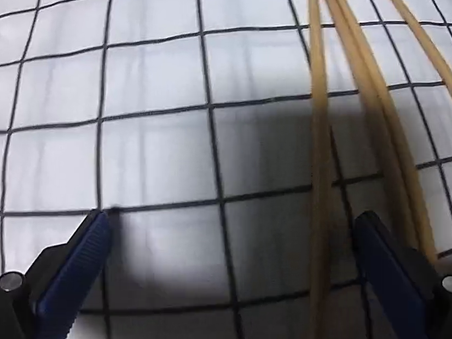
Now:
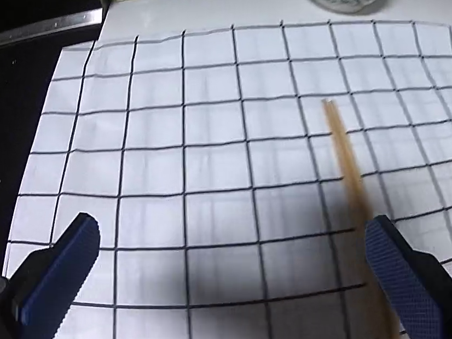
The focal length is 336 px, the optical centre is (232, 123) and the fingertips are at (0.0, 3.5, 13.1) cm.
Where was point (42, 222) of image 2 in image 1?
out of view
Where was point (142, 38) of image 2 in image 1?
out of view
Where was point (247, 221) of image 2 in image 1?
[200, 161]
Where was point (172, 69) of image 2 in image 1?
out of view
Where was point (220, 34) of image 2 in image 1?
out of view
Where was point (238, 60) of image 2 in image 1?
out of view
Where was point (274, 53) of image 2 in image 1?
out of view
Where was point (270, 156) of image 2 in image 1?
[238, 54]
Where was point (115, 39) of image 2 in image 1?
out of view
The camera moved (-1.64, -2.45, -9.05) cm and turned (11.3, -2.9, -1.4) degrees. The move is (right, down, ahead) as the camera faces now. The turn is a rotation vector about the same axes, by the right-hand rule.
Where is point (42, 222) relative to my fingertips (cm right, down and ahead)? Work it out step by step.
Same point in image 1: out of view, so can't triangulate
Depth ≈ 20.4 cm
Right of the camera ≈ -13.5 cm
Down from the camera ≈ 7.0 cm
From the fingertips = (right, down, depth) - fingertips = (-13.5, 7.0, 20.4) - (0.0, 3.5, 13.1) = (-13.5, 3.5, 7.3) cm
Between the fingers? no
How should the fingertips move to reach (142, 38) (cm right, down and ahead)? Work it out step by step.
Same point in image 1: out of view, so can't triangulate
Depth ≈ 31.0 cm
Right of the camera ≈ -8.8 cm
Down from the camera ≈ -8.3 cm
From the fingertips = (right, down, depth) - fingertips = (-8.8, -8.3, 31.0) - (0.0, 3.5, 13.1) = (-8.8, -11.8, 17.9) cm
Between the fingers? no
